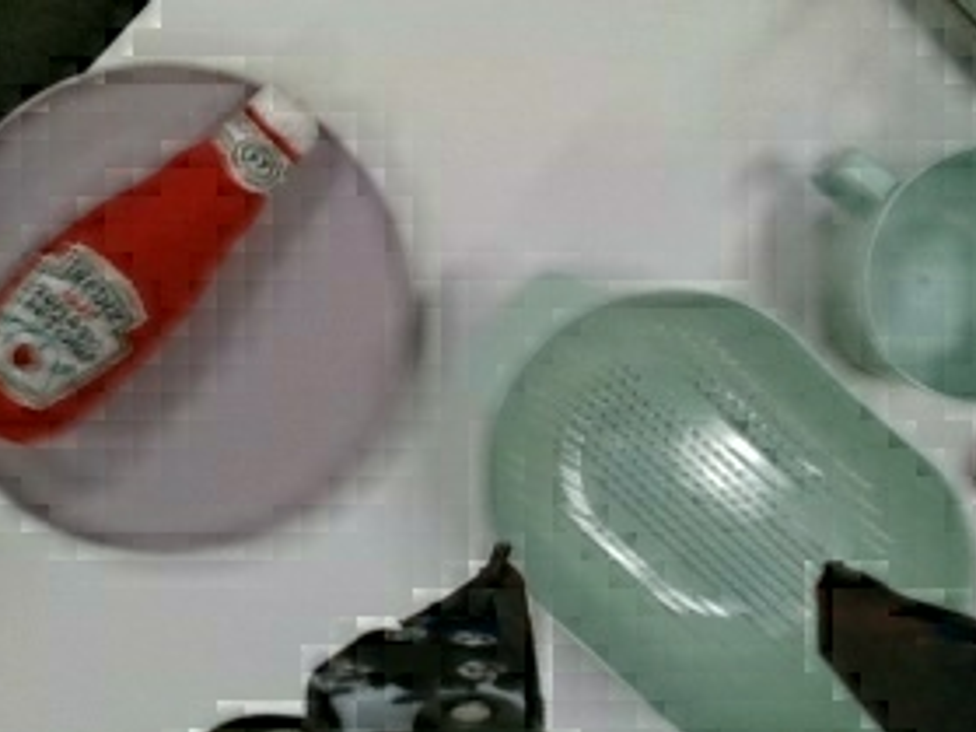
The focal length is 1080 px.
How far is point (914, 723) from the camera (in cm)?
15.2
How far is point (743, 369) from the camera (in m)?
0.563
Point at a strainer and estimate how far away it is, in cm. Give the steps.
Position in the image: (718, 509)
Endpoints: (602, 658), (845, 392)
Size in pixels = √((845 − 602)² + (658 − 392)²) = 360 px
Real size ≈ 18.6 cm
Distance = focal length × real size ÷ size in pixels = 1080 × 18.6 ÷ 360 = 55.8 cm
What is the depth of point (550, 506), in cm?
56.5
